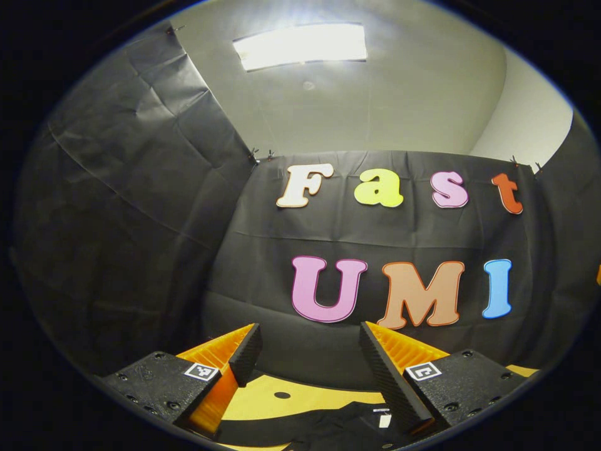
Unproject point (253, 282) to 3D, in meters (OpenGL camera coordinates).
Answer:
(-0.207, -0.284, -0.823)

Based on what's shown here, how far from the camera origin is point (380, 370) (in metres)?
0.08

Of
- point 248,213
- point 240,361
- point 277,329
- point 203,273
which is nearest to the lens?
point 240,361

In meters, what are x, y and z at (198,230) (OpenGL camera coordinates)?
(-0.473, -0.023, -0.831)

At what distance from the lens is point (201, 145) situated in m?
0.78

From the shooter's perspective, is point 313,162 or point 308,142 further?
point 308,142

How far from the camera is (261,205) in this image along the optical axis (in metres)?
1.04

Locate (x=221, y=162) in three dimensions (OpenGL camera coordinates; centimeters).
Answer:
(-42.4, 38.0, -95.7)

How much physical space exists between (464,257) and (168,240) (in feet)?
3.78

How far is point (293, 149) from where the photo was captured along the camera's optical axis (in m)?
2.14

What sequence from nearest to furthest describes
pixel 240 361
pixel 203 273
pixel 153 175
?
pixel 240 361 < pixel 153 175 < pixel 203 273

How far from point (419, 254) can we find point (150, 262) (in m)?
0.99

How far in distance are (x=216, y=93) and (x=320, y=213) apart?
1.98 metres

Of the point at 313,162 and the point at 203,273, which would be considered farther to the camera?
the point at 313,162

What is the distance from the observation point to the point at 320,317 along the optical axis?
662 mm

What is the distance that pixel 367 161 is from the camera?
933 millimetres

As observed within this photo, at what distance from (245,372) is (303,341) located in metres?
0.67

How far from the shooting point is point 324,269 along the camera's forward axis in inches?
29.34

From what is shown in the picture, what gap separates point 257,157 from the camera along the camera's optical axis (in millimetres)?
1361

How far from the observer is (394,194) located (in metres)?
0.77

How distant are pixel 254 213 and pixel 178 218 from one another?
418mm

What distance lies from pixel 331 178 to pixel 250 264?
24.13 inches

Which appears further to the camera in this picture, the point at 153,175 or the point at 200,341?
the point at 200,341
